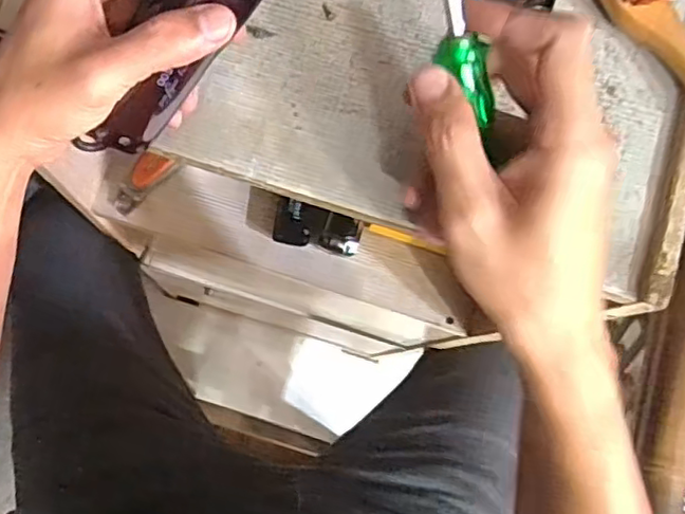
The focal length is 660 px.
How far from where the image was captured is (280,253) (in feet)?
2.036

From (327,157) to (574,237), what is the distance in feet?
0.442

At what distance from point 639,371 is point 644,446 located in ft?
0.334

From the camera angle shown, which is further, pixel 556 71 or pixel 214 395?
pixel 214 395

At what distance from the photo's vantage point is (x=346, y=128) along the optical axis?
359mm

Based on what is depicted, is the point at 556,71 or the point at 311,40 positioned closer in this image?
the point at 556,71

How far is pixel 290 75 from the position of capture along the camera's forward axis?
35.8 centimetres

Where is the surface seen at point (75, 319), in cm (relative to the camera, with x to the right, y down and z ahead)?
(-27.3, 6.4, 64.2)

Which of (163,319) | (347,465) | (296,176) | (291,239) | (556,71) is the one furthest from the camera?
(163,319)

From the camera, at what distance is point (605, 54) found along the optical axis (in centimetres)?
38.2

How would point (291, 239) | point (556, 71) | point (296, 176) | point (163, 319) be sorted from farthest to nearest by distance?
point (163, 319), point (291, 239), point (296, 176), point (556, 71)

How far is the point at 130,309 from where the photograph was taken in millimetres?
669

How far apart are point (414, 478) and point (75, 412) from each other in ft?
1.090

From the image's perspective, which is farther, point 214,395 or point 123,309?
point 214,395

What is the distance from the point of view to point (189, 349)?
1.214 metres

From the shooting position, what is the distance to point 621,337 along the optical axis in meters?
1.006

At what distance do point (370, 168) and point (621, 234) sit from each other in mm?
136

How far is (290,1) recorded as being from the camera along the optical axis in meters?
0.367

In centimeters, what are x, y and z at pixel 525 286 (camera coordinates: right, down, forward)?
(7.4, 1.2, 28.5)

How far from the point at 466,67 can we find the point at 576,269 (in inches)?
3.82

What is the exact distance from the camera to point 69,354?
634 millimetres

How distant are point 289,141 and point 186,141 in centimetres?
5.6

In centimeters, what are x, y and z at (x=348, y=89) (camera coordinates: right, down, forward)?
(0.2, -9.3, 36.2)
